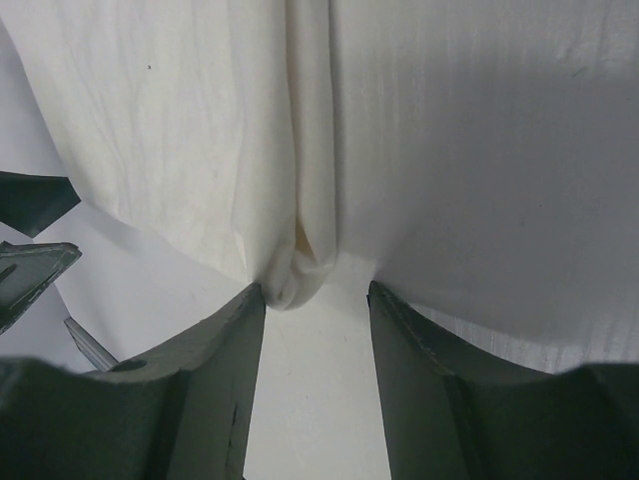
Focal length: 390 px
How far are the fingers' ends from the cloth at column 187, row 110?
9.0 centimeters
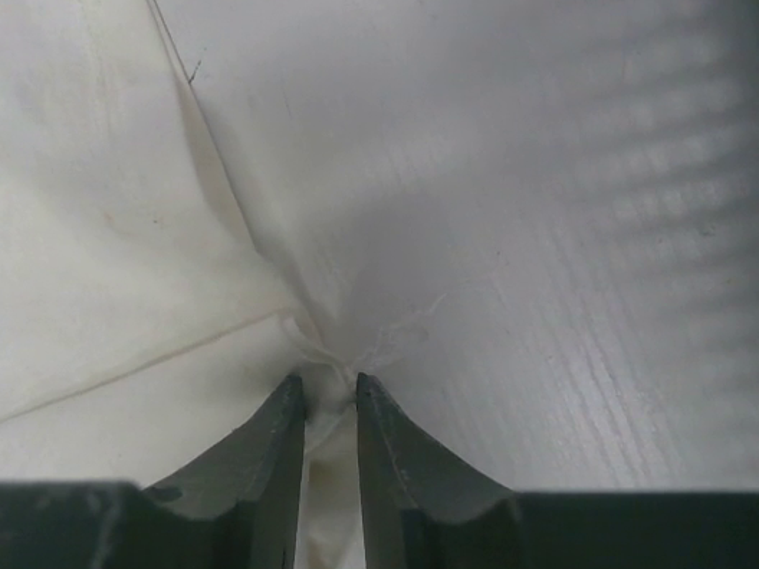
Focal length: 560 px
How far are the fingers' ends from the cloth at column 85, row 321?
7.8 centimeters
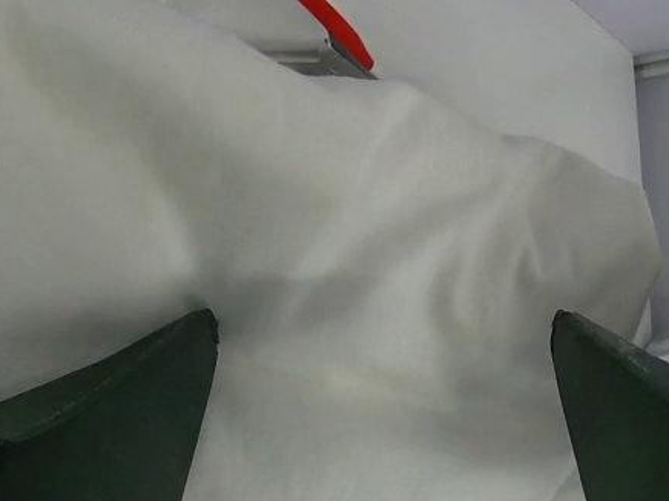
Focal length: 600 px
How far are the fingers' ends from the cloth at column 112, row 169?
7.1 centimeters
